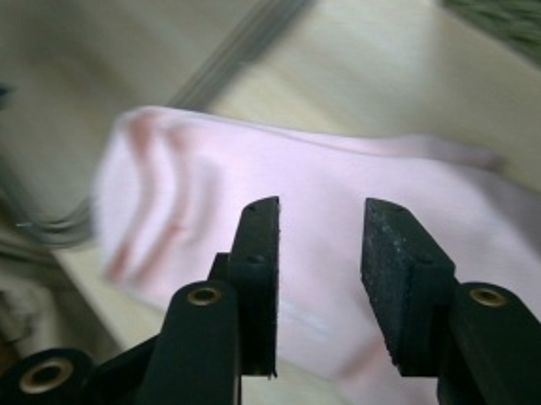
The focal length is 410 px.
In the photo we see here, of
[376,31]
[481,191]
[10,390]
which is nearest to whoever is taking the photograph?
[10,390]

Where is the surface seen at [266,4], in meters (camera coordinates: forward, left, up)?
(0.182, 0.001, 0.088)

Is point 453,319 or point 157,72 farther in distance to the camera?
point 157,72

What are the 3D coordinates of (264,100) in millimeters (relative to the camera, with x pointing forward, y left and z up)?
(175, 2, 43)

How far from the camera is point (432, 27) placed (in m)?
0.157

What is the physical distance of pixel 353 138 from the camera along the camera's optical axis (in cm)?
15.9

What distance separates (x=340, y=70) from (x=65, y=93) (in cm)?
14.0

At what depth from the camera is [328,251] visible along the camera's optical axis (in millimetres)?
155

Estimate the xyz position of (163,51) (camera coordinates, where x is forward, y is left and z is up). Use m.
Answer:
(0.196, 0.051, 0.071)

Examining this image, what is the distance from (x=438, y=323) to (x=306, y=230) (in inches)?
3.60

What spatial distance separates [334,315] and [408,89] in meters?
0.090

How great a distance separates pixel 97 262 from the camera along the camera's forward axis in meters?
0.187

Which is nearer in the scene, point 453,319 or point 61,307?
point 453,319

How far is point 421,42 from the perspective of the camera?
157 millimetres

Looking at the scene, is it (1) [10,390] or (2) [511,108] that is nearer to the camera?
(1) [10,390]

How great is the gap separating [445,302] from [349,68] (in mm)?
119

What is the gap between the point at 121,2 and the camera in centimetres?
21.0

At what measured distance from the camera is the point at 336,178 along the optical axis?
0.159 m

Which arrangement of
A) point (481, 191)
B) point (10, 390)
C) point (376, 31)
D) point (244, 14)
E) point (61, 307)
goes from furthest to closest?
point (61, 307) > point (244, 14) > point (376, 31) > point (481, 191) > point (10, 390)

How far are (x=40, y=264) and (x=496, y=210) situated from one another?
9.37 inches

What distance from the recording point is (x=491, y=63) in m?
0.147

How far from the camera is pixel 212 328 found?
0.206 ft

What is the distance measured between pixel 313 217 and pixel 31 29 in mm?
191
